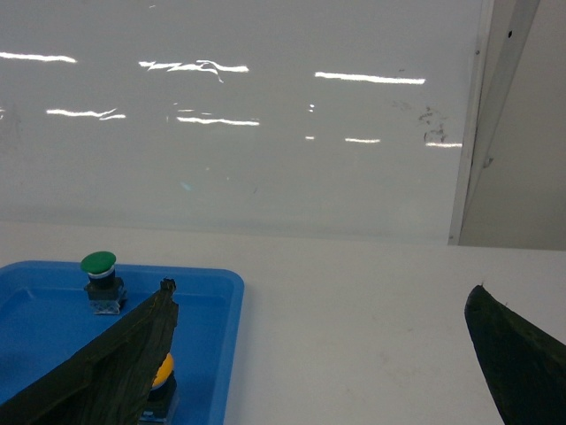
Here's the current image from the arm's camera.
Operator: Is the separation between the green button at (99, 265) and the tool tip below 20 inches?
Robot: Yep
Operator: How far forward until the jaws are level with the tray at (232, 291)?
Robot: 10.8 inches ahead.
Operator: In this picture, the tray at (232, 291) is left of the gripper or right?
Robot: I'm going with left.
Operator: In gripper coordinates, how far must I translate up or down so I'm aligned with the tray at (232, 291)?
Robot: It's 9.4 inches down.
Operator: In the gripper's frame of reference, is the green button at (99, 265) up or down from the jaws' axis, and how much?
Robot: You'd move 6.8 inches down.
